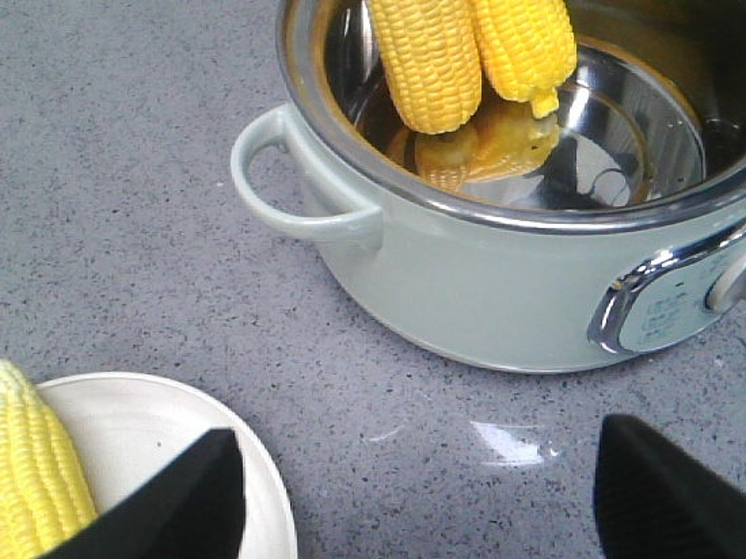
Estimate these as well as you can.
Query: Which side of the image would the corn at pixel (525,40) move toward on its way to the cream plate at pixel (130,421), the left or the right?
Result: left
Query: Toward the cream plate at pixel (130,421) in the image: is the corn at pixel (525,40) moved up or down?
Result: down
